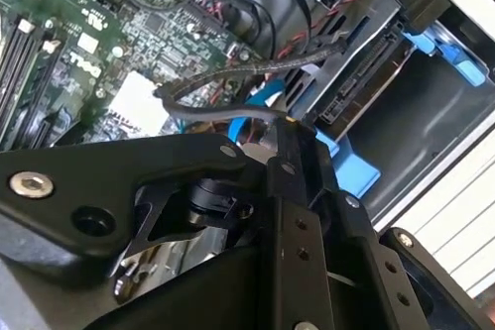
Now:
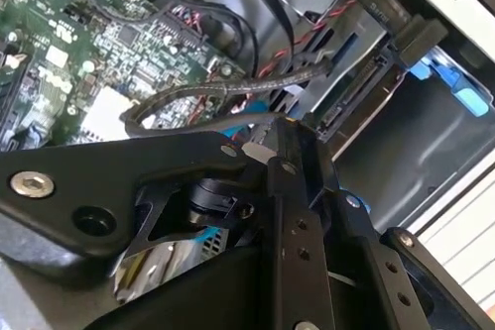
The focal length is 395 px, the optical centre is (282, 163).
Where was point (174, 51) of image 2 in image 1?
[196, 37]
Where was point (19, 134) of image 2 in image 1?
[50, 116]
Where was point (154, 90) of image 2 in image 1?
[177, 75]
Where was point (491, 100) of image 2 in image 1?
[487, 72]
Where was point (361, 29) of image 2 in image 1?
[373, 12]
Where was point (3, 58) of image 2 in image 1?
[40, 44]
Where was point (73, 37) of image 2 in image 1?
[104, 24]
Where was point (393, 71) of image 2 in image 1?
[402, 47]
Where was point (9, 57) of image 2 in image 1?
[46, 43]
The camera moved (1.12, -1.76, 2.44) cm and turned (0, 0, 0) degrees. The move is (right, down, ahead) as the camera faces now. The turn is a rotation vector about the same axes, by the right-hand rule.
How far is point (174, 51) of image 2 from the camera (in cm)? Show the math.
Match in image 1: (196, 37)
Lens distortion: small
Without the rotation = (196, 37) rotated by (0, 0, 0) degrees = (196, 37)
Parallax in x = 196 - 174 = 22 px
Pixels from centre = 196 - 282 = -86 px
Depth = (focal length * move right - pixels from centre * move ahead) / parallax = (395 * 1.12 - (-86) * 2.44) / 22 = (442.4 - (-209.84)) / 22 = 652.24 / 22 = 29.6 cm
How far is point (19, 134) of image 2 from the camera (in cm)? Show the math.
Match in image 1: (50, 116)
Lens distortion: small
Without the rotation = (50, 116) rotated by (0, 0, 0) degrees = (50, 116)
Parallax in x = 50 - 19 = 31 px
Pixels from centre = 50 - 282 = -232 px
Depth = (focal length * move right - pixels from centre * move ahead) / parallax = (395 * 1.12 - (-232) * 2.44) / 31 = (442.4 - (-566.08)) / 31 = 1008.48 / 31 = 32.5 cm
